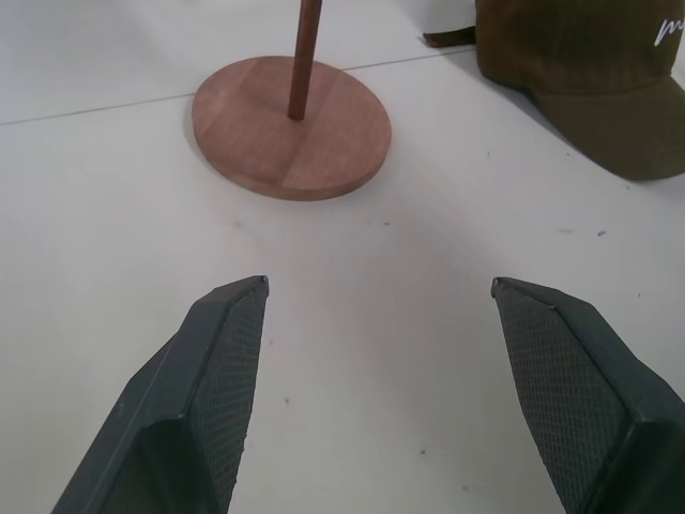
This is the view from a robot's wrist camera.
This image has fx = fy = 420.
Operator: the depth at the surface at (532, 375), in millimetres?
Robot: ~84 millimetres
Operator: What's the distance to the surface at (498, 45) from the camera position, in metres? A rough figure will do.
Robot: ~0.37 metres
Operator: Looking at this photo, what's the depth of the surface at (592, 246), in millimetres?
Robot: ~296 millimetres
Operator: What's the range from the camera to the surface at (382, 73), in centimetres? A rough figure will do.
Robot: ~37 centimetres
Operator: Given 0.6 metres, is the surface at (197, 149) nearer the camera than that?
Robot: Yep
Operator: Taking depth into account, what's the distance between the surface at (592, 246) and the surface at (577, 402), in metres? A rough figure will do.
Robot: ~0.27 metres
